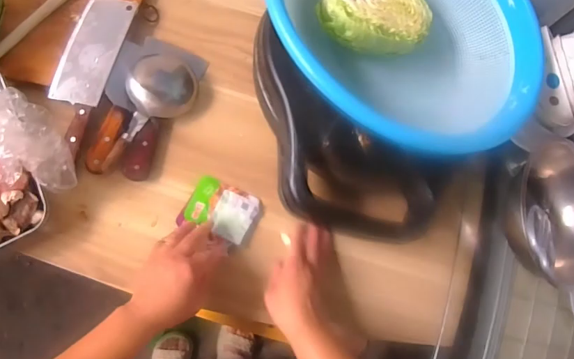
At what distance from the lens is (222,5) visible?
0.634 meters

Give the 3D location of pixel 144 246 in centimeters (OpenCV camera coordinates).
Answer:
(-18.0, 8.5, 52.0)

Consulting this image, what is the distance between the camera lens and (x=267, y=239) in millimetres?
564

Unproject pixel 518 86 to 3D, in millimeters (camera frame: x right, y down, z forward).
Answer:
(278, -107, 447)

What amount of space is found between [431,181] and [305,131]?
0.177 meters

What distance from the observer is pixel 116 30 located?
1.809 feet

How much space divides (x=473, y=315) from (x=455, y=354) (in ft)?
0.228

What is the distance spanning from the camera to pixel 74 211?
51.3 cm

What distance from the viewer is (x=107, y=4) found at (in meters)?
0.558

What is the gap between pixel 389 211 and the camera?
0.548m

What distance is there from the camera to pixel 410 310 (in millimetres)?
555

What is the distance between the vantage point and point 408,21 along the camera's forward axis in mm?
453

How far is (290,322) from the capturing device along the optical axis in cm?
46.3

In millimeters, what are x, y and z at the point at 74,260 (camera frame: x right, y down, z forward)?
(-270, 106, 498)

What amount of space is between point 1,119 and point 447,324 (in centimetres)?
64.0
